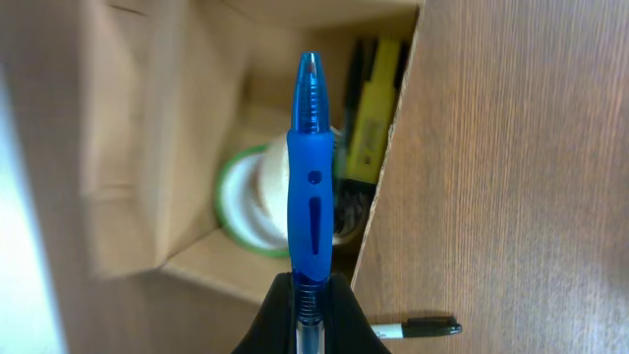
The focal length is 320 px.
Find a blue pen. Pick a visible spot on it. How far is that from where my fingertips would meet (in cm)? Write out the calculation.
Where the fingertips would meet: pixel (312, 290), depth ≈ 9.5 cm
Blue pen: pixel (309, 137), depth ≈ 7.7 cm
Ahead = object depth - fingertip depth = 7.7 - 9.5 = -1.8 cm
Right of the fingertips ≈ -0.1 cm
Down from the fingertips ≈ -4.4 cm
Straight-line distance = sqrt(ahead^2 + right^2 + down^2) = sqrt((-1.8)^2 + (-0.1)^2 + (-4.4)^2) = 4.8 cm
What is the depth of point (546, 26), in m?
0.220
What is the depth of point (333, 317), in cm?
6.7
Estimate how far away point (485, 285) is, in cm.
26.8
